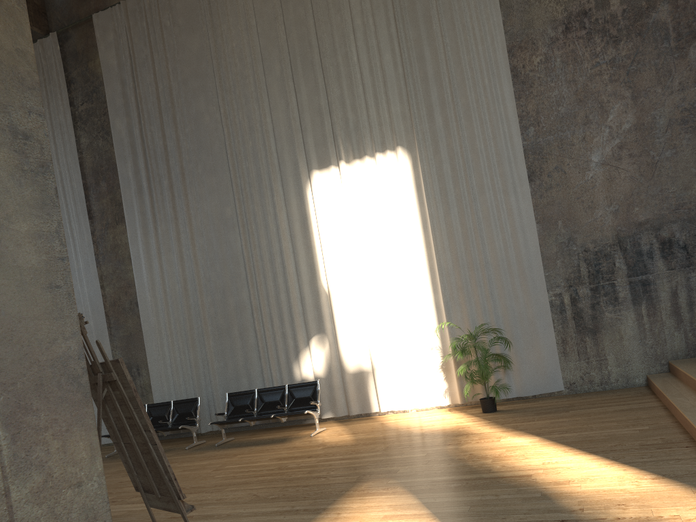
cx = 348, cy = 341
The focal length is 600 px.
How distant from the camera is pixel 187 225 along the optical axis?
1144cm

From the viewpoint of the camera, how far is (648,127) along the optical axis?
8.76 metres

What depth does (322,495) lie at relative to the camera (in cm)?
569

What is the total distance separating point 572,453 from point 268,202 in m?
7.24

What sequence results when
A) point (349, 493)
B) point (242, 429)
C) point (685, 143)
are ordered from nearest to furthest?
point (349, 493) → point (685, 143) → point (242, 429)

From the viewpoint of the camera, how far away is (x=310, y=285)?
35.0 ft

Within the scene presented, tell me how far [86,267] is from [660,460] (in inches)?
444

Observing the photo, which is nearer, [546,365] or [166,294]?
[546,365]

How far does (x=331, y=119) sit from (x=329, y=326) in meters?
3.61

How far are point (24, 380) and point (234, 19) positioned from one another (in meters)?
10.0

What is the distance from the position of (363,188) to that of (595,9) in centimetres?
434

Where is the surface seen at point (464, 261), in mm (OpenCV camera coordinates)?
(1887, -1302, 9670)

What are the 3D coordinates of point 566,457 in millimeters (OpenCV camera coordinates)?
(2053, 1084, 5613)

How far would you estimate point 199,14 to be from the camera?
11.1 meters

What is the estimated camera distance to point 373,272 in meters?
10.2

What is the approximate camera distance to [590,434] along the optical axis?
6.37m

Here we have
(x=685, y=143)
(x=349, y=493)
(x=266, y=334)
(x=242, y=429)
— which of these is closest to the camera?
(x=349, y=493)

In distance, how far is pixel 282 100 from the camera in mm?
10654

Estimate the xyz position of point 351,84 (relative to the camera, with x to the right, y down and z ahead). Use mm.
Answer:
(64, -4368, 10146)

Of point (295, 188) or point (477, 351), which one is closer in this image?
point (477, 351)

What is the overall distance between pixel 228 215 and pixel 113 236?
114 inches

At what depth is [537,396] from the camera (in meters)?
9.55

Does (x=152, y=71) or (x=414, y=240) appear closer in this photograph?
(x=414, y=240)
